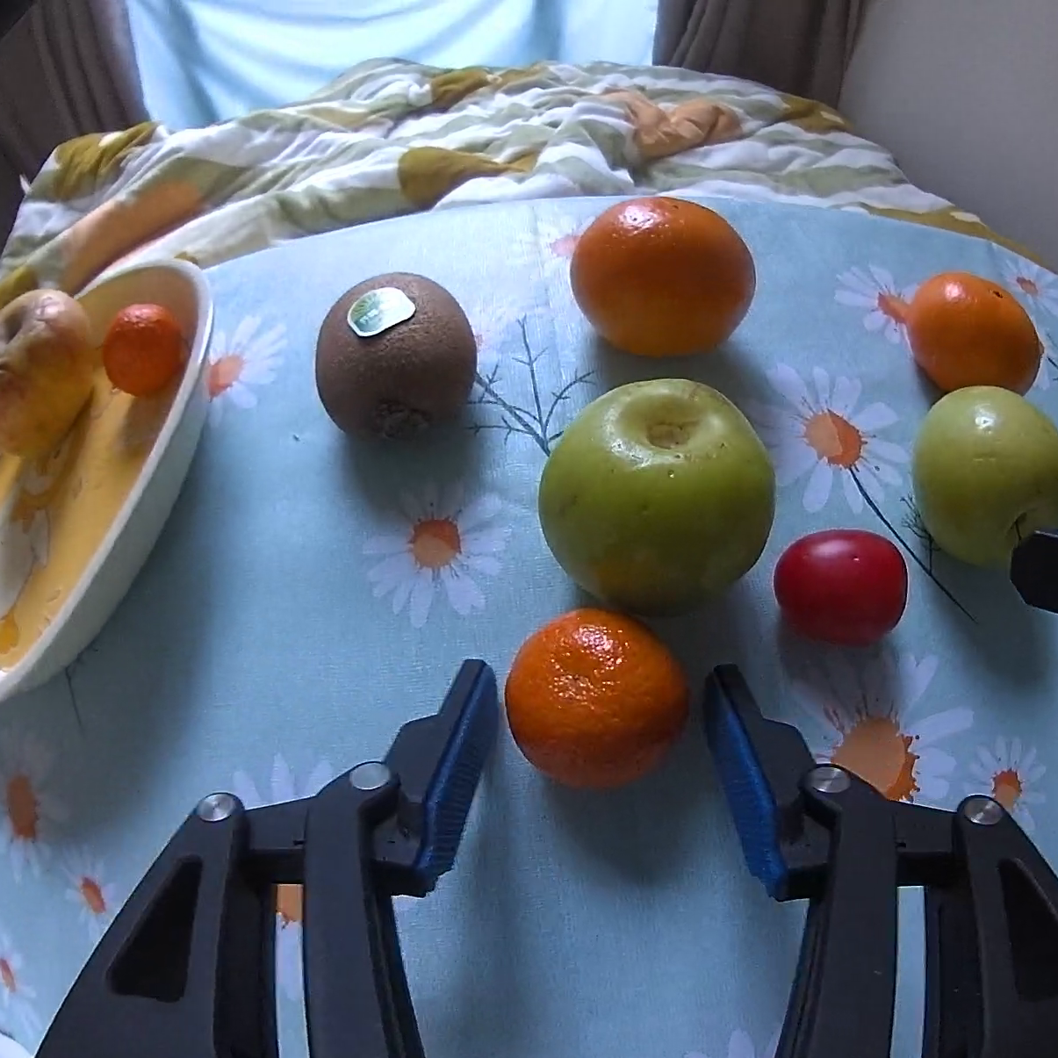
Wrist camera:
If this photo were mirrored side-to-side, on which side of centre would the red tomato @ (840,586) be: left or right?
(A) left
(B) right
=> A
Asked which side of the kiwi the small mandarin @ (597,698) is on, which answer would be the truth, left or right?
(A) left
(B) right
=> B
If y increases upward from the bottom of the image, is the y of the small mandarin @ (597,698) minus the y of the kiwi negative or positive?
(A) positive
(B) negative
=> B
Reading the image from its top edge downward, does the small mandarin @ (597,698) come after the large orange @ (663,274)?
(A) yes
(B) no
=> A
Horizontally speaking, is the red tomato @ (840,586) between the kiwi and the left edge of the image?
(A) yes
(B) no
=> B
